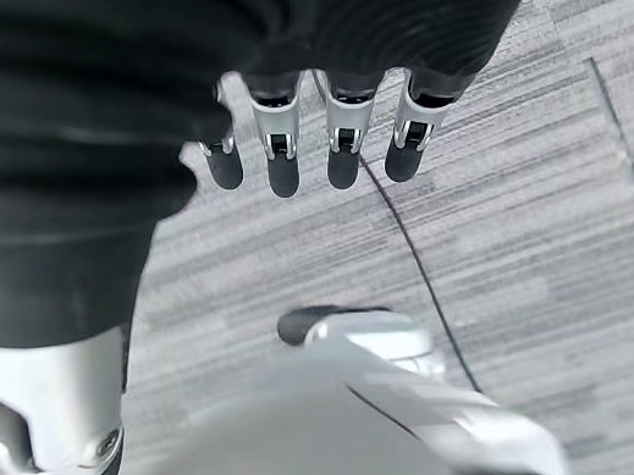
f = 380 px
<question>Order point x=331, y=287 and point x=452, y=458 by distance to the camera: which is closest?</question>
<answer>point x=452, y=458</answer>
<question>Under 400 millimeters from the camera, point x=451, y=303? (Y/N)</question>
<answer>N</answer>
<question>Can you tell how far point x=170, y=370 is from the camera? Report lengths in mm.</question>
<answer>625</answer>
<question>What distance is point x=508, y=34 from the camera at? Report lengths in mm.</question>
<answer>634</answer>
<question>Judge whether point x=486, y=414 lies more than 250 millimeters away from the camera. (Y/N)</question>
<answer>N</answer>
